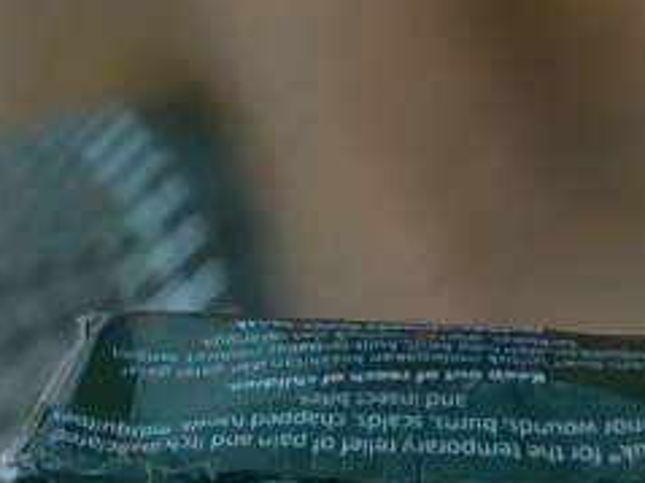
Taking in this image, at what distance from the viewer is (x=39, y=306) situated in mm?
438

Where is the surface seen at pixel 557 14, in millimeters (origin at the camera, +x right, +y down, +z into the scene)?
(57, -55, 208)

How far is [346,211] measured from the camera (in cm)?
38.2

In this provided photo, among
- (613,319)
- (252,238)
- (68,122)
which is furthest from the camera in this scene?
(68,122)

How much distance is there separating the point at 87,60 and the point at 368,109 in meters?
0.515

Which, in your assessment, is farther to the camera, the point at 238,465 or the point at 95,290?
the point at 95,290

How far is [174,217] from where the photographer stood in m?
0.473

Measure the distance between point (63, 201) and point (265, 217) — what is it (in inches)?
4.28

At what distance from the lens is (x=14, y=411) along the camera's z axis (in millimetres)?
440

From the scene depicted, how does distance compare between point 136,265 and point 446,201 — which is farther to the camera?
point 136,265

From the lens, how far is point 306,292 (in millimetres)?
479

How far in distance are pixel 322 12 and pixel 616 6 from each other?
154 mm

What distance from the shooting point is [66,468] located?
0.069m

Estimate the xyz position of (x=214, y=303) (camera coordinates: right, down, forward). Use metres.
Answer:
(-0.058, 0.034, 0.484)

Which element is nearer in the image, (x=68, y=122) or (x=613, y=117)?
(x=613, y=117)

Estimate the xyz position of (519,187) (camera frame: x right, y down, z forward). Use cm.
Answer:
(5.7, -1.6, 25.2)

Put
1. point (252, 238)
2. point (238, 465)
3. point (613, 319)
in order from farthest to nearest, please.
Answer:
point (252, 238) > point (613, 319) > point (238, 465)

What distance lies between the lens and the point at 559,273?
250 mm

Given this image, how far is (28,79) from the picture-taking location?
2.517 feet

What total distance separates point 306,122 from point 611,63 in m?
0.201

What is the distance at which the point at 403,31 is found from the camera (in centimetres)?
27.7

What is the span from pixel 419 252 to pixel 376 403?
262mm
